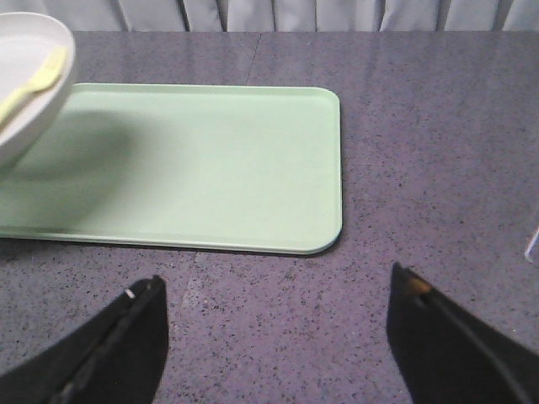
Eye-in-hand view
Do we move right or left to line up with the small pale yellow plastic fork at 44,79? Left.
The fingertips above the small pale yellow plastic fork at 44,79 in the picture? No.
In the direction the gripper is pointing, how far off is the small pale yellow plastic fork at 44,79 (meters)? ~0.268 meters.
